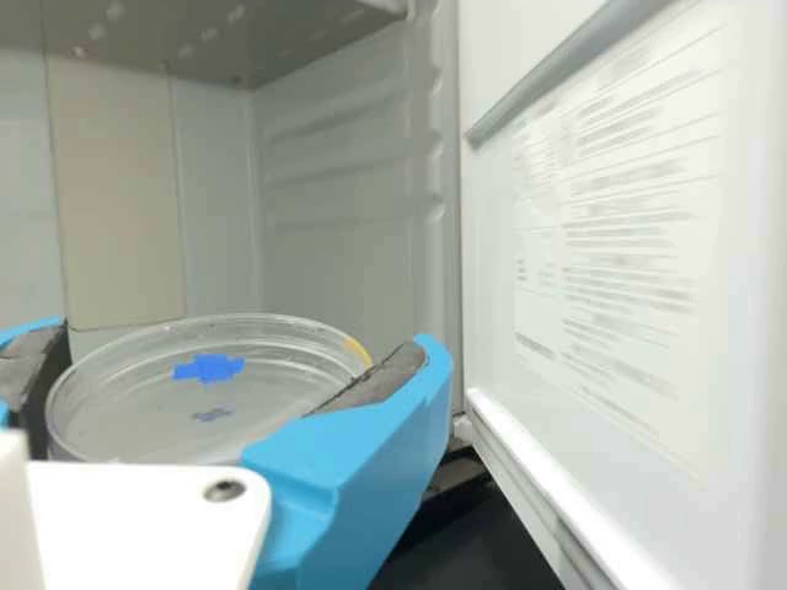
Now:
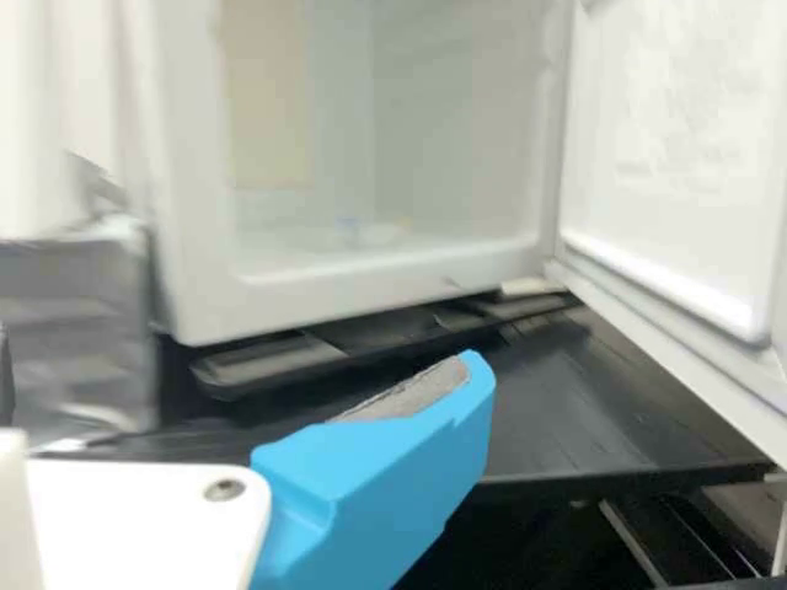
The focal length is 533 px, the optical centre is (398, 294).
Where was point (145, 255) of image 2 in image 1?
out of view
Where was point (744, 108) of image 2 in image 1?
[660, 316]
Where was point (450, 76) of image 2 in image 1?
[339, 204]
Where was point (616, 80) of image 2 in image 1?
[507, 231]
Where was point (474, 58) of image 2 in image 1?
[362, 187]
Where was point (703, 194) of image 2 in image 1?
[619, 412]
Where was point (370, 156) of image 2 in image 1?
[260, 281]
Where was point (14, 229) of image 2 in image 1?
out of view
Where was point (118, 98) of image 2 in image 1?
out of view
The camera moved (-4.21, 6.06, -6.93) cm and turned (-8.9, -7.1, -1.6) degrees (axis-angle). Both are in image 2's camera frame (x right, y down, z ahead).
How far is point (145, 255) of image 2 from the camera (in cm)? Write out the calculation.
Match in image 1: out of view, so can't triangulate
Depth ≈ 28.7 cm
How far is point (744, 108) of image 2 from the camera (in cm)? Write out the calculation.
Match in image 1: (660, 316)
Lens distortion: small
With the camera's turn undone = (660, 316) rotated by (8.9, 7.1, 1.6) degrees = (750, 240)
Parallax in y = 240 - 108 = 132 px
Pixels from centre = 240 - 294 = -54 px
Depth = (focal length * move down - pixels from centre * move ahead) / parallax = (533 * 6.06 - (-54) * (-6.93)) / 132 = (3229.98 - 374.22) / 132 = 2855.76 / 132 = 21.6 cm
